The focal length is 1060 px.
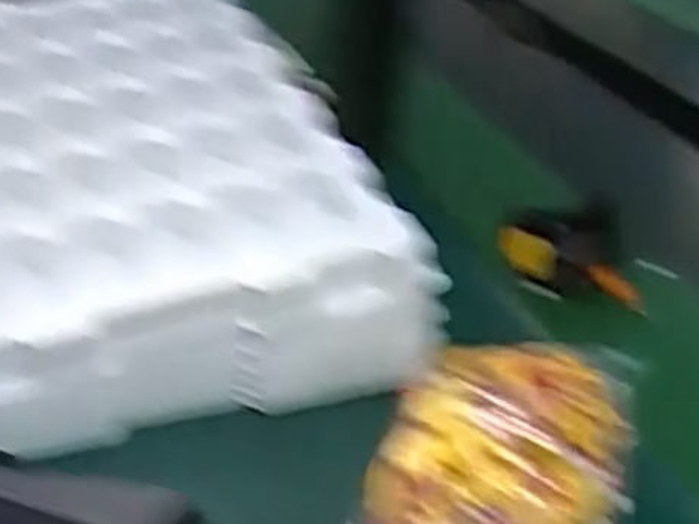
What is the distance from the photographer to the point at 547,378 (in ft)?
1.56

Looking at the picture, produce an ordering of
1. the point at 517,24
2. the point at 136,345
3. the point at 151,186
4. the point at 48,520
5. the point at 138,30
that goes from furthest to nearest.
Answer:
the point at 517,24
the point at 138,30
the point at 151,186
the point at 136,345
the point at 48,520

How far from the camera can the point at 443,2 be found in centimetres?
141.3

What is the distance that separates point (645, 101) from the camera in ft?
3.40

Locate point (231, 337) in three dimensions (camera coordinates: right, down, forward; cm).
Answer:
(-5.4, 3.5, 48.8)

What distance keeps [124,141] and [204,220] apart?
10.9 cm

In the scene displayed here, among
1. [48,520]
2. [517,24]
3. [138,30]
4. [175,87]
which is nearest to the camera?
[48,520]

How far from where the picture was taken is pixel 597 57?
1.04 metres

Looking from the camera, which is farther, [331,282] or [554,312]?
[554,312]

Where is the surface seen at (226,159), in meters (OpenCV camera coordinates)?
(-0.070, -0.058, 0.608)

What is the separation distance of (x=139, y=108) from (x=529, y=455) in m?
0.35

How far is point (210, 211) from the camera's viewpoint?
556mm

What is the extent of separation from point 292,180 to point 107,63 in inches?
9.24

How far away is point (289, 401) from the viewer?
51.4 centimetres

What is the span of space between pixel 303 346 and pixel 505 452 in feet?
0.37

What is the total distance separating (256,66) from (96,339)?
0.935 ft

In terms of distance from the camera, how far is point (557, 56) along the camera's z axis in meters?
1.15

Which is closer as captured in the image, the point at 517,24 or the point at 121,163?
the point at 121,163

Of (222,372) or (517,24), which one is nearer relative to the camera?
(222,372)

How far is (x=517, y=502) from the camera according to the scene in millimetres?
410

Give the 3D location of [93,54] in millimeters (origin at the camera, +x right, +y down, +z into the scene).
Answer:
(-176, -143, 740)

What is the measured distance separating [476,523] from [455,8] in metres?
1.09

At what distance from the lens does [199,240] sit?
21.90 inches
